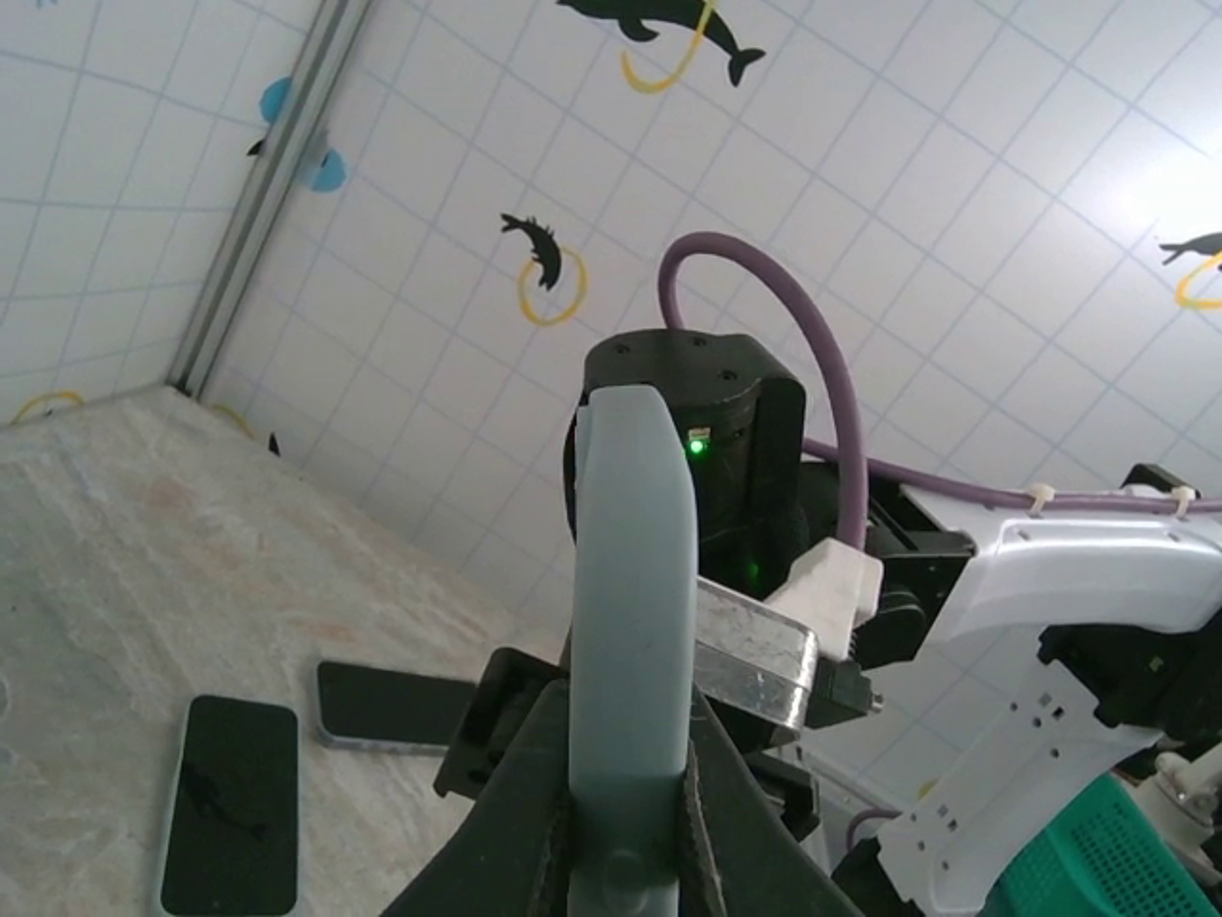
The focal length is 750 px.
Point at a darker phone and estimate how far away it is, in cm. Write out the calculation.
Pixel: (231, 845)
Edge pixels: (171, 805), (296, 807)
Span in pixels = √((296 - 171)² + (807 - 805)²) = 125 px
Real span ≈ 6.8 cm
Distance = focal length × real span / span in pixels = 750 × 6.8 / 125 = 40.8 cm
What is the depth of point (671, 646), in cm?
7.0
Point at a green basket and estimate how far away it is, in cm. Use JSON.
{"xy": [1096, 860], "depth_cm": 94.3}
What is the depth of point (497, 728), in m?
0.21
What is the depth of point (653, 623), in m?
0.07
